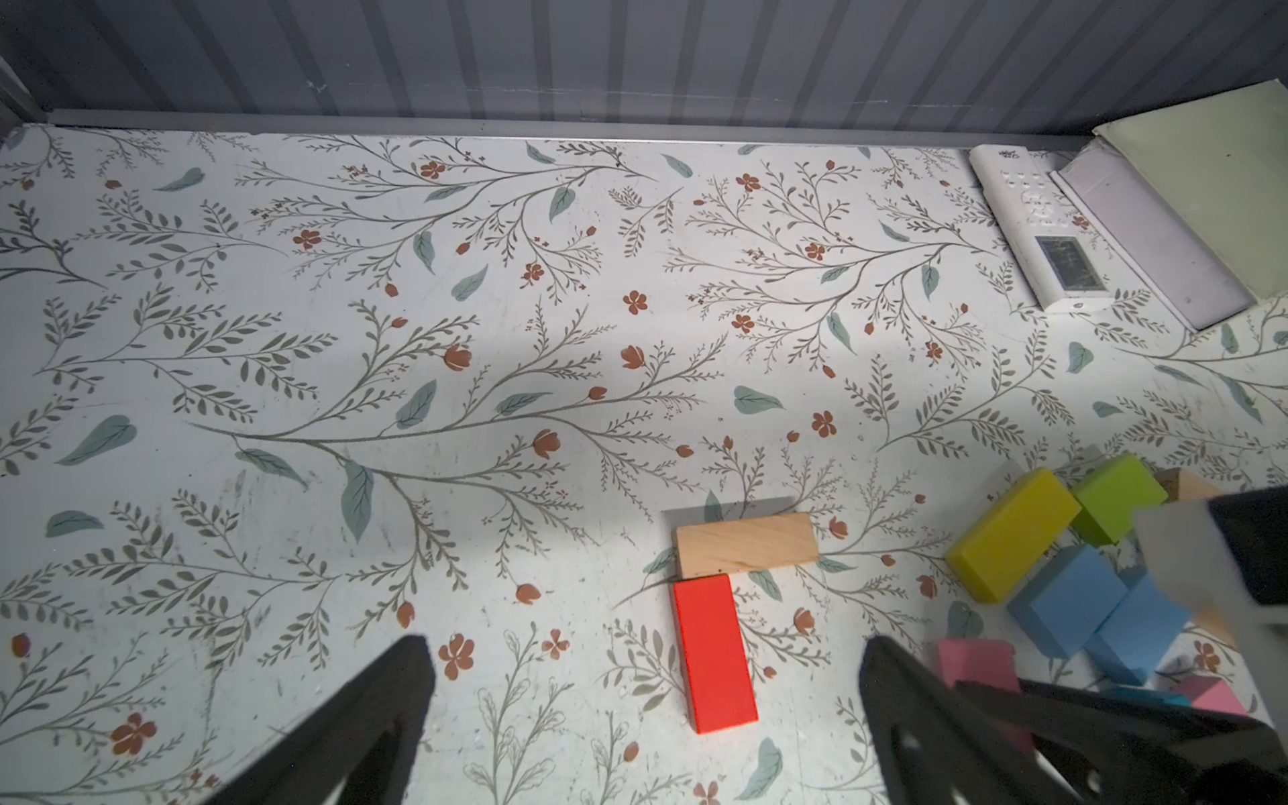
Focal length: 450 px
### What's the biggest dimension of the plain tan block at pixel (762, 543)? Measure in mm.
75

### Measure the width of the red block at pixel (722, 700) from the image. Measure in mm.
29

